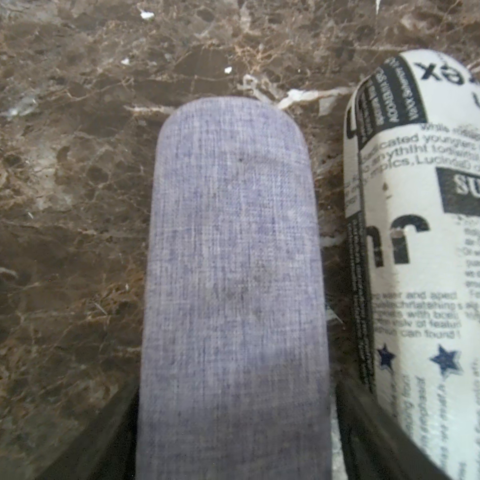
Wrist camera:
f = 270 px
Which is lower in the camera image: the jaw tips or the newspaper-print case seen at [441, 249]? the jaw tips
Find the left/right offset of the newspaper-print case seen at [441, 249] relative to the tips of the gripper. right by 6.5cm
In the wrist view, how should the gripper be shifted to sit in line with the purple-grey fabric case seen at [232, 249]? left by 0.2cm and up by 4.7cm
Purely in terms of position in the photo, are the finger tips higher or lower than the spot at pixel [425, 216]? lower
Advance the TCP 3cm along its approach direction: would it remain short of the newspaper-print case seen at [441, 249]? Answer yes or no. no
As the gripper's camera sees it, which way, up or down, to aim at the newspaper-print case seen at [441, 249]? up
